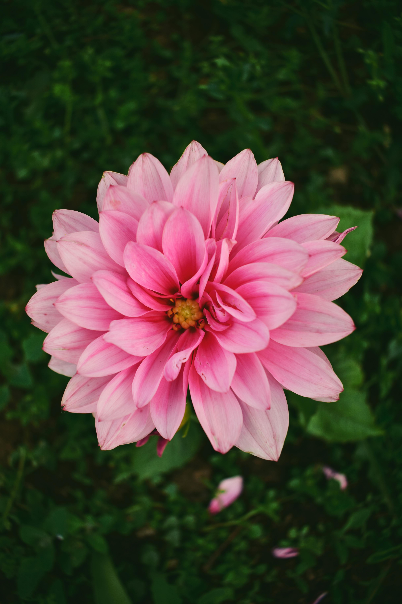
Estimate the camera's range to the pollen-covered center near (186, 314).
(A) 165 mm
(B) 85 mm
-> A
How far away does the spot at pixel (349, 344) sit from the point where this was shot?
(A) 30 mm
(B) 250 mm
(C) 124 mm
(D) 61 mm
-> B
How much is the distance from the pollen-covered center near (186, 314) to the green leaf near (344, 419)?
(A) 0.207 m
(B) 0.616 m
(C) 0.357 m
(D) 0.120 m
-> D
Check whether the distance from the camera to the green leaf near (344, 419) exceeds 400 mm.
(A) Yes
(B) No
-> B
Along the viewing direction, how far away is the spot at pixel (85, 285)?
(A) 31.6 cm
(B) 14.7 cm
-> B
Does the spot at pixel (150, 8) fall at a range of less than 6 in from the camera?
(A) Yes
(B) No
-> B
